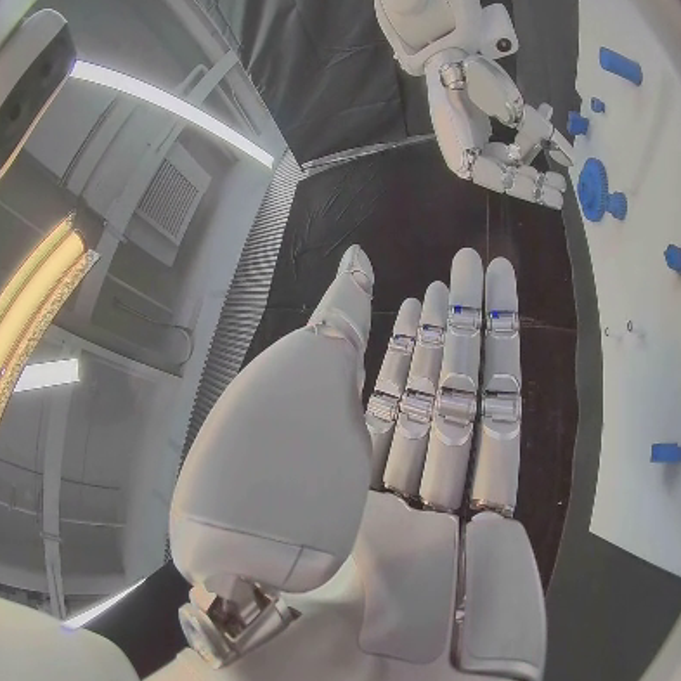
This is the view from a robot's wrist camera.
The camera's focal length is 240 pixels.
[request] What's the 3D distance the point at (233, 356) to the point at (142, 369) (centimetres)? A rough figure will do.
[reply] 96 cm
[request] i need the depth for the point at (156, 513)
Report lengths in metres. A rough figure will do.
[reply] 1.33 m
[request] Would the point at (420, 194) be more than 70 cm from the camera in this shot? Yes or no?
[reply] Yes
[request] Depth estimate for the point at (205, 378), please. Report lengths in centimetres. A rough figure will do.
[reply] 138 cm
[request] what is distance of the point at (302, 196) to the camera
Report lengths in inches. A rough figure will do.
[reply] 50 in
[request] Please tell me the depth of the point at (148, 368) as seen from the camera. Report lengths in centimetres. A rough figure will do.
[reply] 147 cm
